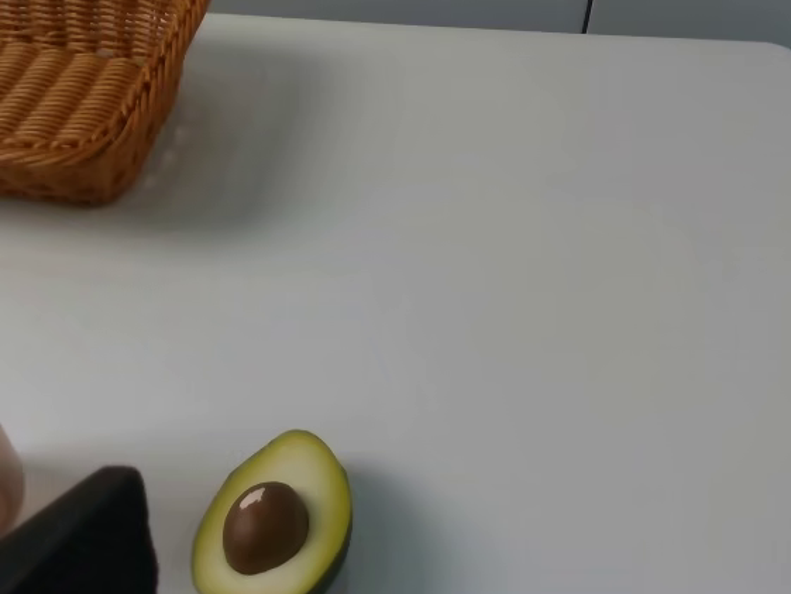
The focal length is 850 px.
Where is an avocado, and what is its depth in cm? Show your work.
Position in the image: (274, 531)
Endpoints: (203, 519), (351, 519)
Size in the image = 351 - 203 = 148 px
True size ≈ 6.3 cm
Distance from the camera = focal length * true size / size in the image = 850 * 6.3 / 148 = 36.2 cm
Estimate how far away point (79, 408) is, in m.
0.420
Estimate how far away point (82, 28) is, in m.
0.579
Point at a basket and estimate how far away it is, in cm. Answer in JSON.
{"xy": [99, 30], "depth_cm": 57.8}
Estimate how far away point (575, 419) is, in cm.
43.2
